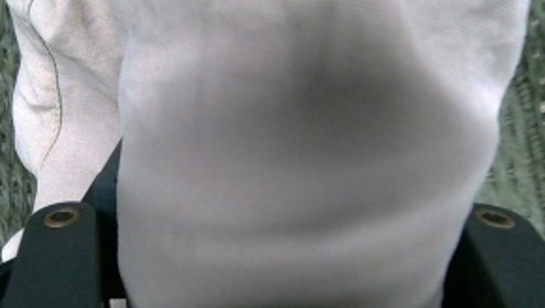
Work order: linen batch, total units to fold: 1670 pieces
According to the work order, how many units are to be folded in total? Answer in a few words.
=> 1670 pieces
Who's farther from the camera here, the point at (534, 62) or the point at (414, 282)?
=> The point at (534, 62), by depth.
Identify the one closer to the camera: the point at (2, 228) or the point at (373, 301).
=> The point at (373, 301) is nearer the lens.
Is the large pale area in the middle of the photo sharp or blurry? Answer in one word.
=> Blurry
Let me know the depth of the point at (59, 278). (in m)
=> The depth is 0.060 meters.
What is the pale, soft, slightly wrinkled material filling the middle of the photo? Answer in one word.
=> Fabric
I'd like the distance from the camera to the cloth at (301, 94). (in m)
=> Looks like 0.055 meters.
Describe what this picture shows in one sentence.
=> A close-up of pale, whitish-grey fabric between two dark gripper fingers with brass-coloured rings, with a grey-green textured surface behind.
